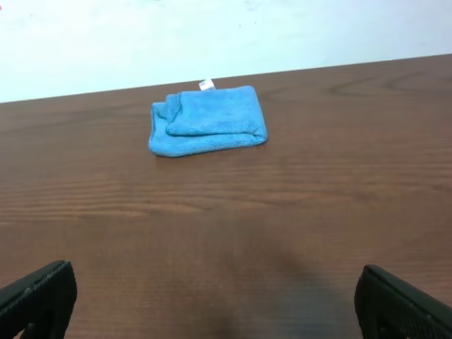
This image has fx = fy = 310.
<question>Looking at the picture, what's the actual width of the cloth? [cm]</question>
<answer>Close to 15.5 cm.</answer>
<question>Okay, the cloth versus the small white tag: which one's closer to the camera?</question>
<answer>The cloth is the nearer one.</answer>
